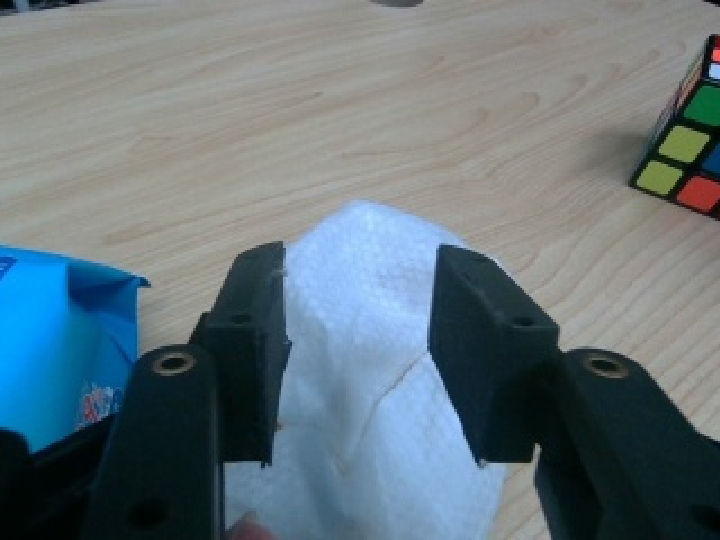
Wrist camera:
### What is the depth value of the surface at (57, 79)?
10.4in

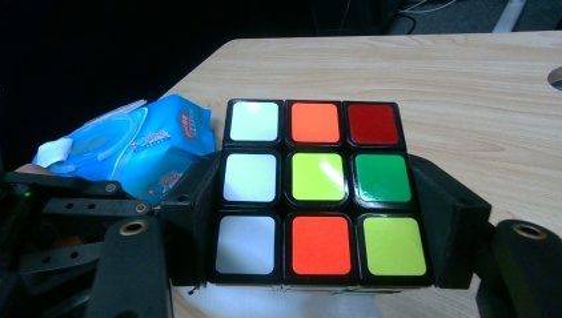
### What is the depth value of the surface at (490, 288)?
2.5in

